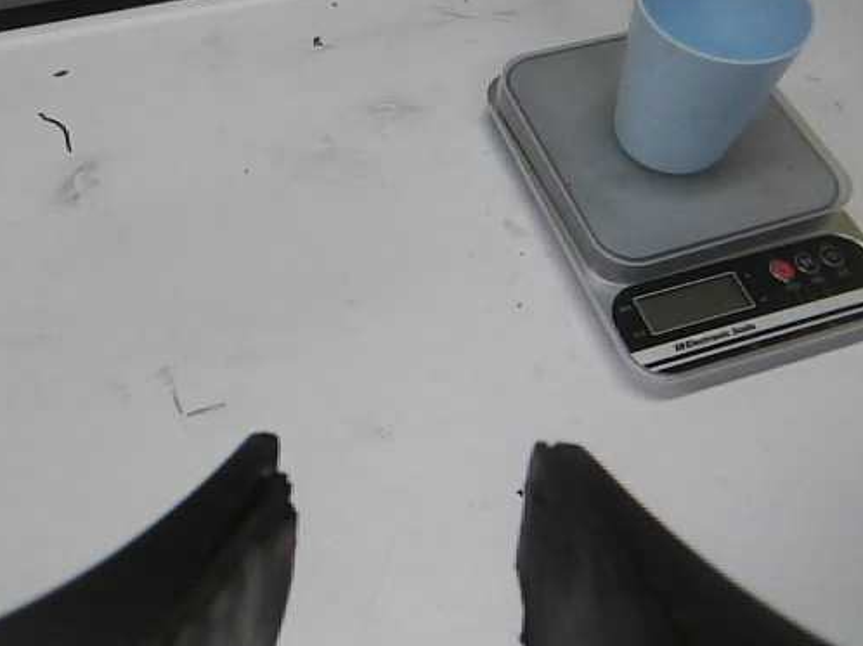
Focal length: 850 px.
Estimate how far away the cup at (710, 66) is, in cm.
37.4
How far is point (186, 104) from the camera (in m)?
0.48
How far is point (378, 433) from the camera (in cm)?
37.6
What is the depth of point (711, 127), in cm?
38.2
